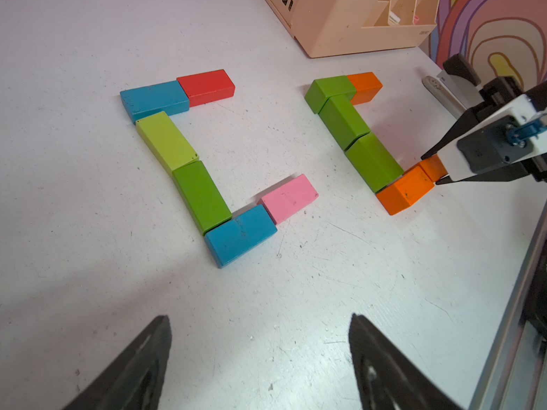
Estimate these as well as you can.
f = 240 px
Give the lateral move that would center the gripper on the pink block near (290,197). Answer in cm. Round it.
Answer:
3 to the right
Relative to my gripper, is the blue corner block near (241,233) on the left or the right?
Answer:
left
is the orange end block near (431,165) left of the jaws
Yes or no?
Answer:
No
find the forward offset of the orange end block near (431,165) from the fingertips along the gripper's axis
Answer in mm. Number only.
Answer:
216
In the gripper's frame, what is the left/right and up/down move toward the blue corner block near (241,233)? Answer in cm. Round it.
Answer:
1 to the left, 3 down
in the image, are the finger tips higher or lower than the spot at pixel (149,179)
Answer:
Lower
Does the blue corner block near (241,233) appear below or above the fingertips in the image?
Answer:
Above
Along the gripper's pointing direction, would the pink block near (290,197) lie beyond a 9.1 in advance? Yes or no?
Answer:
No
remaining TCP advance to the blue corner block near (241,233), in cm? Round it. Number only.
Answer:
11
